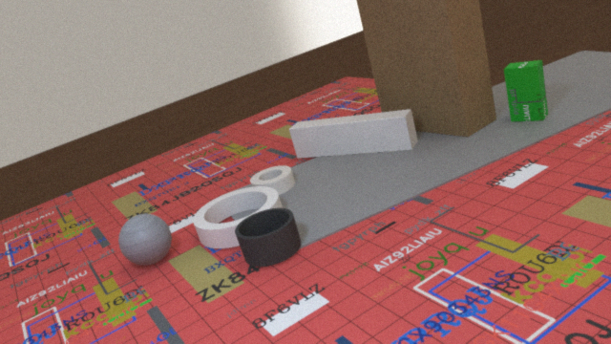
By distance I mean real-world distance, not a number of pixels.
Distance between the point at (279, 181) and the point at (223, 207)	8 cm
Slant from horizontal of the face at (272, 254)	89°
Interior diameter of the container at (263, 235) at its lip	5 cm
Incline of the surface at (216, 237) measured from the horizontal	90°
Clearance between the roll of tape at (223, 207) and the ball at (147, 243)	3 cm
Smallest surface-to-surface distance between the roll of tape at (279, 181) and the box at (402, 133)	7 cm
